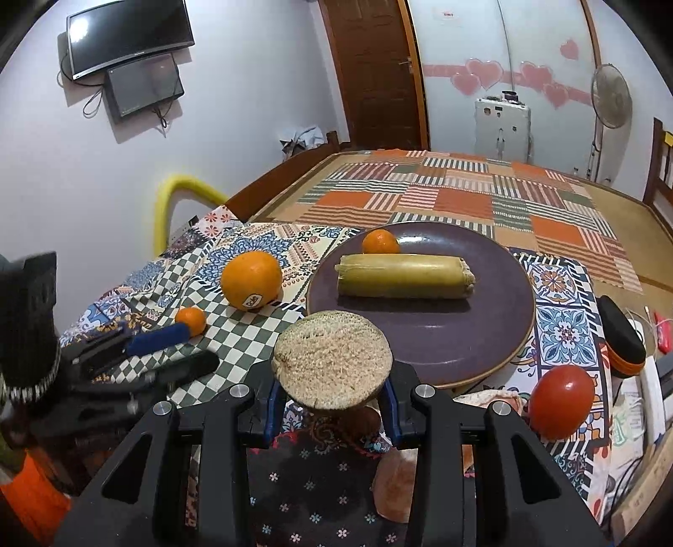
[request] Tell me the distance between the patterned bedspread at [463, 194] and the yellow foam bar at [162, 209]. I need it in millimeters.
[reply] about 1312 millimetres
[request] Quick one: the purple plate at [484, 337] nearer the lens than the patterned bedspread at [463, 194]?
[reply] yep
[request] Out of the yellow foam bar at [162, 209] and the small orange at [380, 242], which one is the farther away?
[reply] the yellow foam bar
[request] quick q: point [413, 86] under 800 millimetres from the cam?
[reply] nope
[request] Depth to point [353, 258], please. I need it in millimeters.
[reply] about 214 millimetres
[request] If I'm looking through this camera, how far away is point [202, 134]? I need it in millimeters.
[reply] about 1189 millimetres
